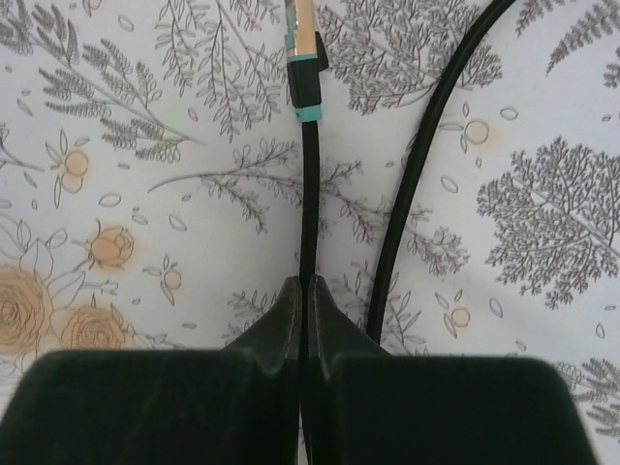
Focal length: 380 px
Prompt: The point at [214, 111]: less than 10 cm from camera? Answer yes or no.
Response: No

Prompt: The point at [587, 234] or the point at [109, 433]: which one is farther away from the camera?
Response: The point at [587, 234] is more distant.

Prompt: What's the distance from my viewpoint to the point at [294, 41]? Measure in centimetres.
Response: It's 13.7 cm away.

Prompt: Quick sanity check: the point at [592, 403] more than 7 cm out from the camera? Answer yes or no.
Response: Yes

Prompt: Which one is farther, camera-wise: the point at [244, 110] or the point at [207, 394]?
Response: The point at [244, 110] is farther.

